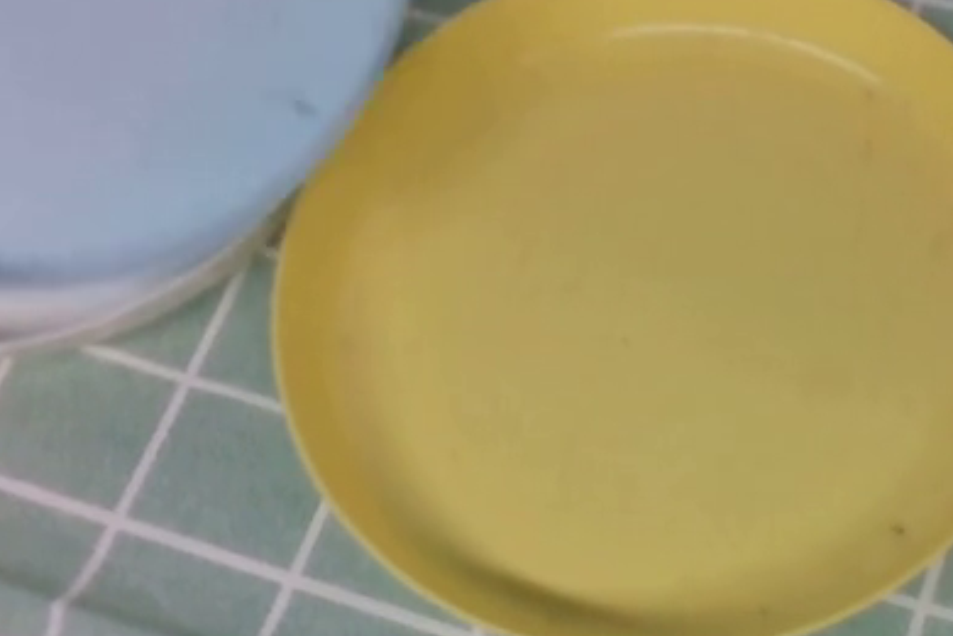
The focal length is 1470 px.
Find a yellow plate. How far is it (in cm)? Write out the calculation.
Location: (670, 326)
Edge pixels: (457, 611), (893, 6)
Apparent span = sqrt((893 - 457)^2 + (611 - 6)^2) = 746 px
Real span: about 19.3 cm
Distance from the camera = focal length * real span / apparent span = 1470 * 19.3 / 746 = 38.0 cm
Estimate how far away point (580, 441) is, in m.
0.37
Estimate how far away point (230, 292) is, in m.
0.39
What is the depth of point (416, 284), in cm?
38.6
